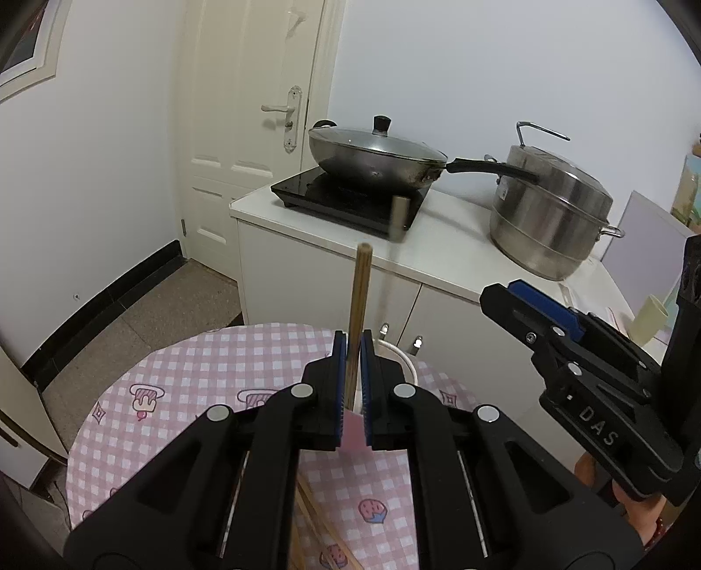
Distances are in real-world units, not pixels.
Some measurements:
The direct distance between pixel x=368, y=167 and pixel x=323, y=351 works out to 32.4 cm.
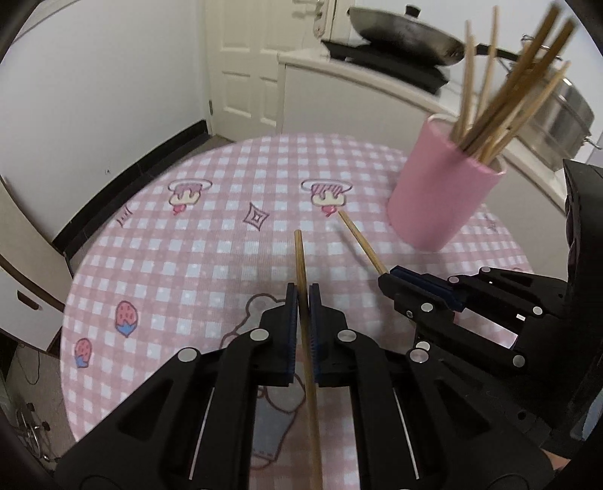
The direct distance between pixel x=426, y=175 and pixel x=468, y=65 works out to 13.4 cm.
